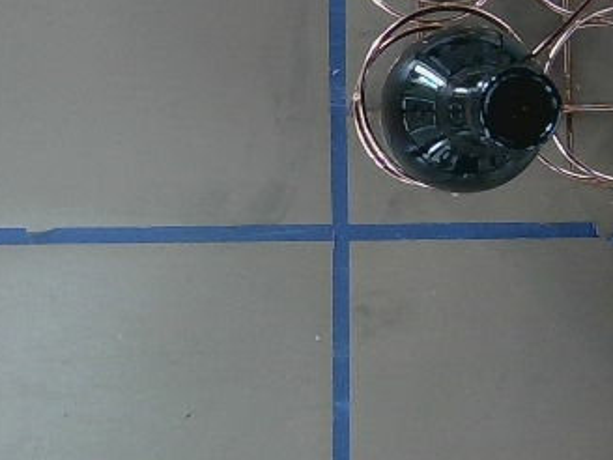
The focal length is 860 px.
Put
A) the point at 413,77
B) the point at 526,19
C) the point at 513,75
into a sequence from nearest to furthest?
the point at 513,75, the point at 413,77, the point at 526,19

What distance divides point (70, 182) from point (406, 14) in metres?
0.228

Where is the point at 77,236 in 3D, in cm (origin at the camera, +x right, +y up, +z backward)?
(-13.9, -0.4, -53.0)

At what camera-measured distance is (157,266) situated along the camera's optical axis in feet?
1.736

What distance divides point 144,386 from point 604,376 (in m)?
0.277

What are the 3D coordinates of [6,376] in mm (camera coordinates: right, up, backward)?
(-182, -88, -538)

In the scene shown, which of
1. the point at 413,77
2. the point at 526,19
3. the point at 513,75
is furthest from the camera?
the point at 526,19

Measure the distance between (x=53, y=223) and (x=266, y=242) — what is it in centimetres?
13.0

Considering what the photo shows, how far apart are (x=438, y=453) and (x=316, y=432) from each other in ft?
0.243

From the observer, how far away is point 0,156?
527 mm

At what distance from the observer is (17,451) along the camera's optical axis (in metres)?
0.542

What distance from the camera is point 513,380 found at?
0.526 m

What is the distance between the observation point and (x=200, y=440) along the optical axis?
0.537m

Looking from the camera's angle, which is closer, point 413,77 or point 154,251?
point 413,77

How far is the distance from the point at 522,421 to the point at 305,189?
0.626ft

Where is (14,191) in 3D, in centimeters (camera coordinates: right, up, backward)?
(-17.7, 2.4, -52.9)

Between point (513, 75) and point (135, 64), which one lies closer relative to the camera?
point (513, 75)

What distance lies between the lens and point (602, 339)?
0.522 m

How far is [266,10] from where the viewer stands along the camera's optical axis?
51.4cm

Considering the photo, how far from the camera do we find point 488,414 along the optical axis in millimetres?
529

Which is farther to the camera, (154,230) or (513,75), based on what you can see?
(154,230)

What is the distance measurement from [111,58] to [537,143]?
328 mm

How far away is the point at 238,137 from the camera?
0.521 metres
